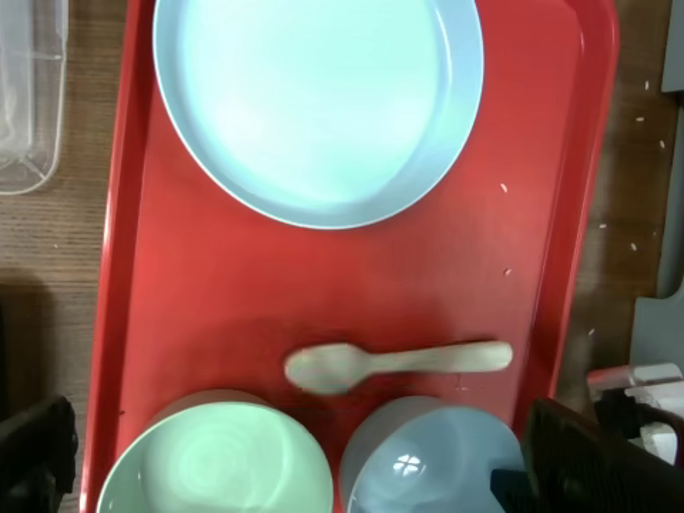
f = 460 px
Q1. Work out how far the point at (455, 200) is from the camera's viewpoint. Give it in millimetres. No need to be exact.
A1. 305

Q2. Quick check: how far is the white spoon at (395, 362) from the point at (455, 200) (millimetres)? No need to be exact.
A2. 111

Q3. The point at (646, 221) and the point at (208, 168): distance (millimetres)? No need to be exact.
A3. 323

